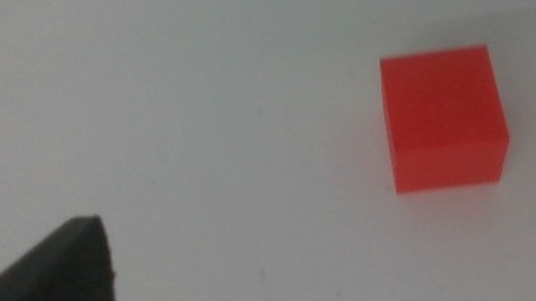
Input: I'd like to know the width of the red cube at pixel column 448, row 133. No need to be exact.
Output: Around 5 cm across.
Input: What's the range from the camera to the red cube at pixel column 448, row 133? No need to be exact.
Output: Depth: 33 cm.
